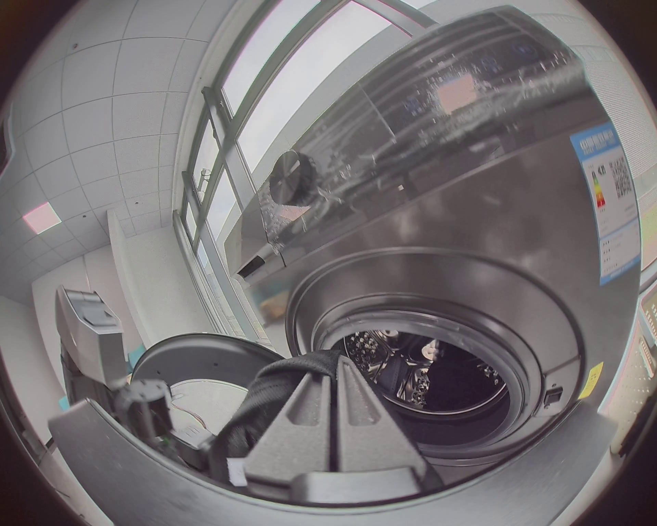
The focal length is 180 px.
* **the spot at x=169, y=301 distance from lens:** 261.8 cm
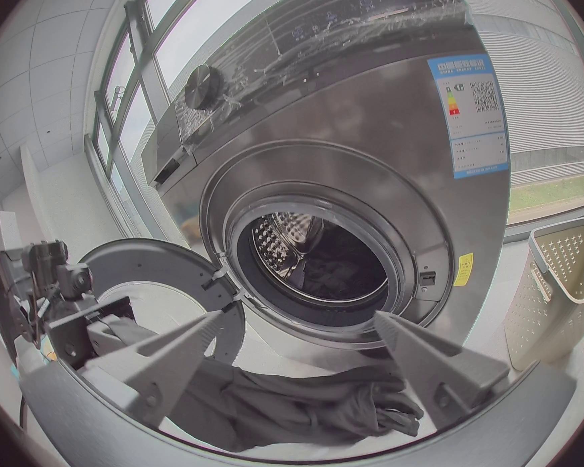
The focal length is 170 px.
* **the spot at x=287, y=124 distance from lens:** 16.1 cm
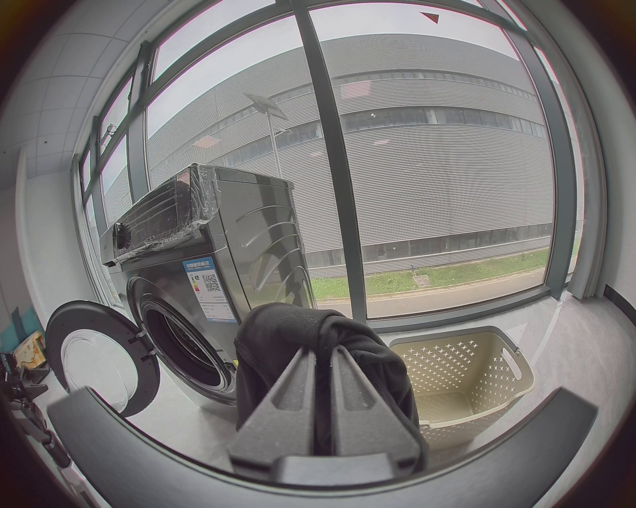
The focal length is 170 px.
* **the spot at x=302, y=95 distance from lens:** 64.8 cm
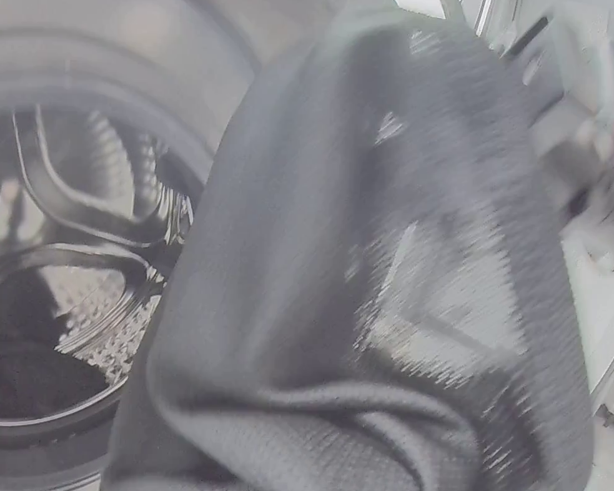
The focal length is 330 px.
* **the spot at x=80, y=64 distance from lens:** 13.9 cm
